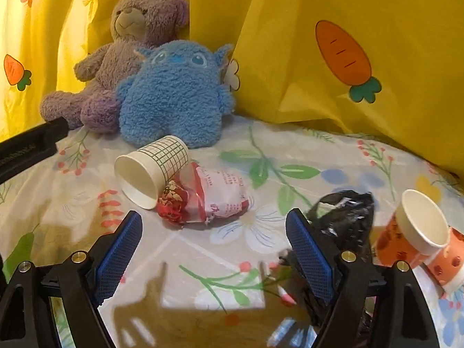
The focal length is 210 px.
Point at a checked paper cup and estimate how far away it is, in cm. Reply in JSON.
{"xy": [154, 171], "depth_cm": 20.4}
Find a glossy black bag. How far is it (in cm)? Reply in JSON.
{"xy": [349, 220], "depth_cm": 11.1}
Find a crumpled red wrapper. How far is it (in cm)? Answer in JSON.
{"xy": [211, 199], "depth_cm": 19.7}
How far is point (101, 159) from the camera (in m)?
0.295
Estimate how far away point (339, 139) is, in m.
0.319
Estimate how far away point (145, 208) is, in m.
0.231
